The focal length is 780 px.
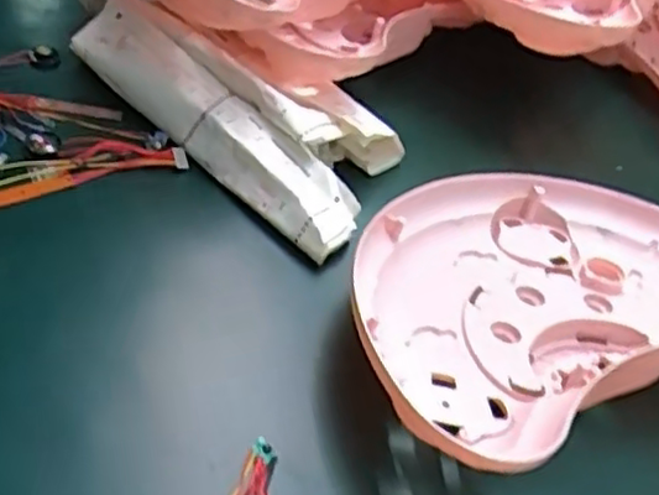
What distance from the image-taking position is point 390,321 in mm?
529

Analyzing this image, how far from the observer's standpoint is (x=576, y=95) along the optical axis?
0.936 meters

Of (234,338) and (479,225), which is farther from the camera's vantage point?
(479,225)

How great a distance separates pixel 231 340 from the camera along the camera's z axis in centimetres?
54.4

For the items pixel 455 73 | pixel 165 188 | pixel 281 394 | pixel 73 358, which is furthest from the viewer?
pixel 455 73

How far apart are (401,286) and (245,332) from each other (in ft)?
0.376

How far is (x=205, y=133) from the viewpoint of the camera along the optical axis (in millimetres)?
622

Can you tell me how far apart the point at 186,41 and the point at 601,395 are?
0.434 metres

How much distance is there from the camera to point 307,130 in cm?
61.3

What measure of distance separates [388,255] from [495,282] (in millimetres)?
83

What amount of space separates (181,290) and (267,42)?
0.803 feet

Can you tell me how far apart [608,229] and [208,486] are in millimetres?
394

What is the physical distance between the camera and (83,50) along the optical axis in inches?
26.04

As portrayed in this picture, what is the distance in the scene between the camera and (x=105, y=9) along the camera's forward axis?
26.03 inches

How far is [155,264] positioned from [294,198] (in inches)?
4.89

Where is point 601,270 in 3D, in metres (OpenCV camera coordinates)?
(0.199, 0.018, 0.614)

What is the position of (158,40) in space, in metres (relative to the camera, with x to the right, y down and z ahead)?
(-0.150, -0.182, 0.674)

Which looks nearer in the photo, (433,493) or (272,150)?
(433,493)

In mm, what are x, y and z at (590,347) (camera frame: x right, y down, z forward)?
(184, 72, 588)

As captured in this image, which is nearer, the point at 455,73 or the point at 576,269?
the point at 576,269

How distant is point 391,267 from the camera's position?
0.567m

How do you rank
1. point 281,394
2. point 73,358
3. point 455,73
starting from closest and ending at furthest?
point 73,358
point 281,394
point 455,73

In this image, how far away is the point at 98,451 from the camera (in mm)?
474
